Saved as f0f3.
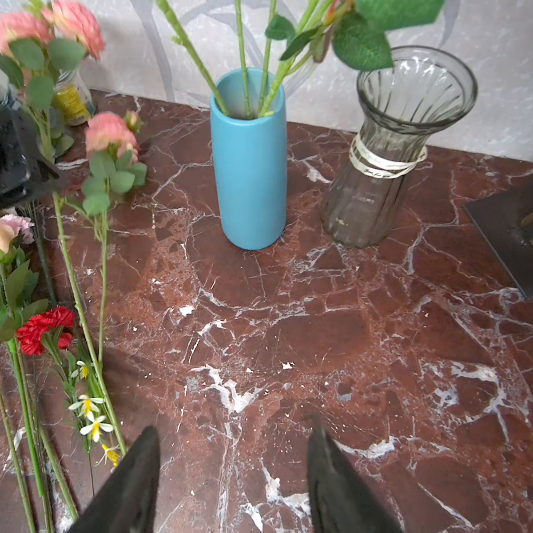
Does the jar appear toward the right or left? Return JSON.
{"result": "right"}
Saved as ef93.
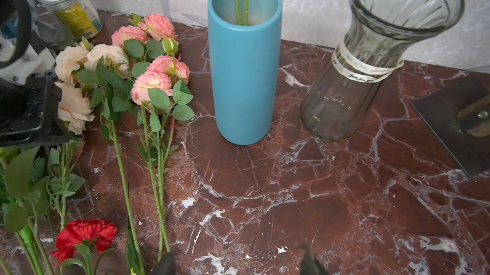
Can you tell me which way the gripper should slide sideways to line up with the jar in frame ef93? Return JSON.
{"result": "right"}
